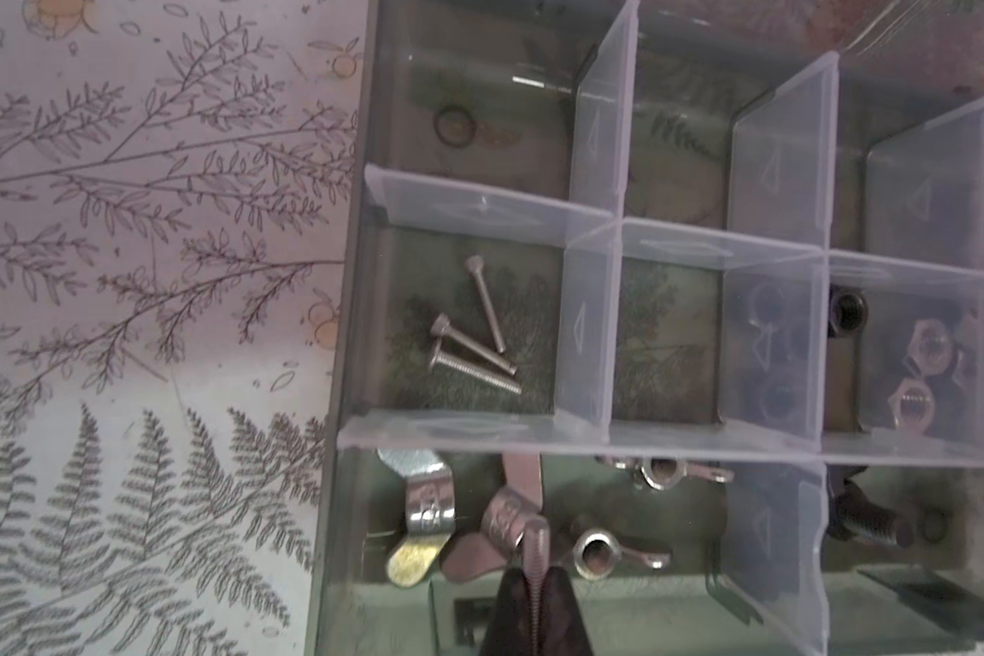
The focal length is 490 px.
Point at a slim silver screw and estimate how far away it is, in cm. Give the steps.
Position in the image: (442, 328)
Opposite edges: (434, 322), (516, 371)
Size in pixels = sqrt((516 - 434)**2 + (371 - 322)**2) = 96 px
True size ~ 3.4 cm
Depth = focal length * true size / size in pixels = 490 * 3.4 / 96 = 17.4 cm
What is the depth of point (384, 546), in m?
0.174
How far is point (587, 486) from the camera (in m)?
0.190
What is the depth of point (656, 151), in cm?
20.4
